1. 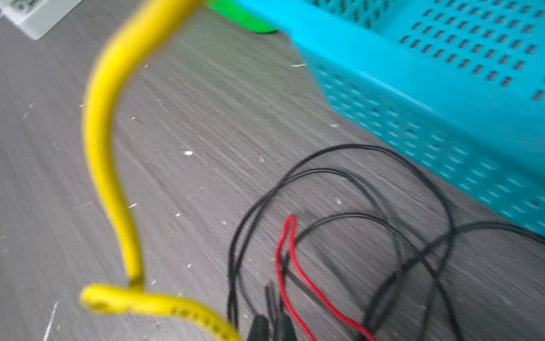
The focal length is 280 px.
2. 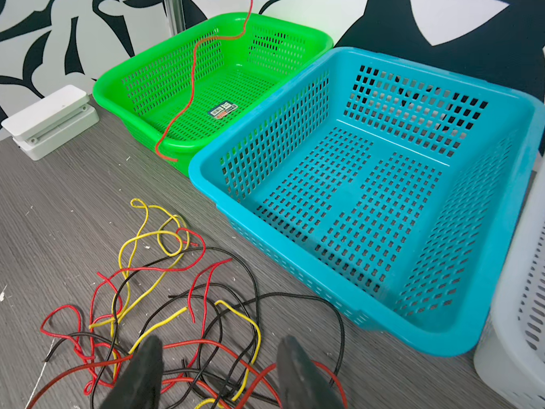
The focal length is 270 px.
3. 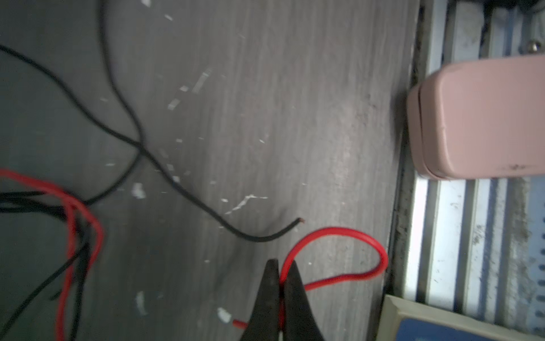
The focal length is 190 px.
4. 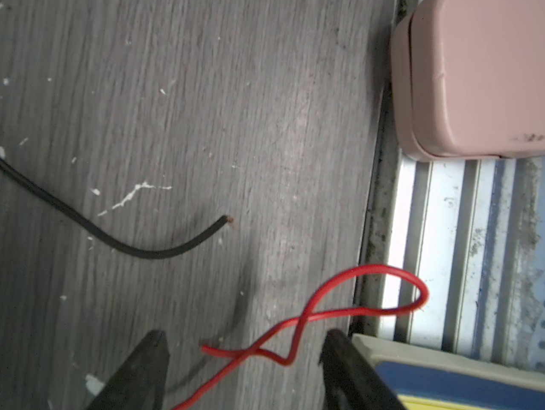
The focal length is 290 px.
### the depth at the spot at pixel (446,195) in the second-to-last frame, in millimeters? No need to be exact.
146 mm

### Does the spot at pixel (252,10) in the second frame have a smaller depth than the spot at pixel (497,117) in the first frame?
No

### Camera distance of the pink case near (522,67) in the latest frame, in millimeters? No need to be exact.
134 mm

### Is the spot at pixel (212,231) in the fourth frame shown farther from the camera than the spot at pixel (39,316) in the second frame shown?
No

